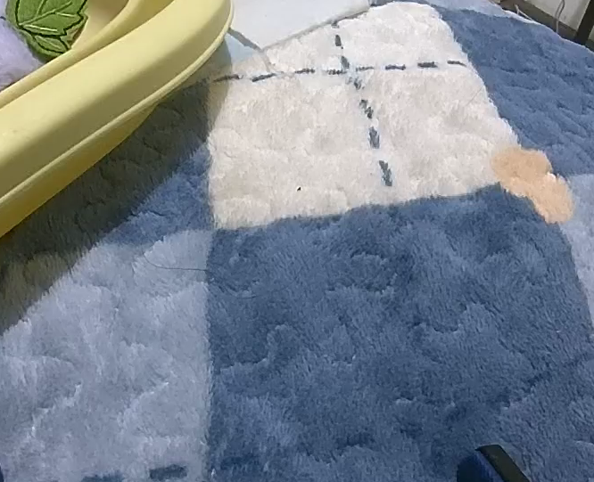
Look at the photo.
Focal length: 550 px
How far is the plaid blanket at (402, 293) from me, looking through this camera (centimetres)? Number only.
Answer: 13.3
Depth to point (32, 161), please. In centimetres, please. Number only.
Answer: 10.3
What's the range from the camera to point (241, 169) (centimetres)? Number only.
Answer: 15.4
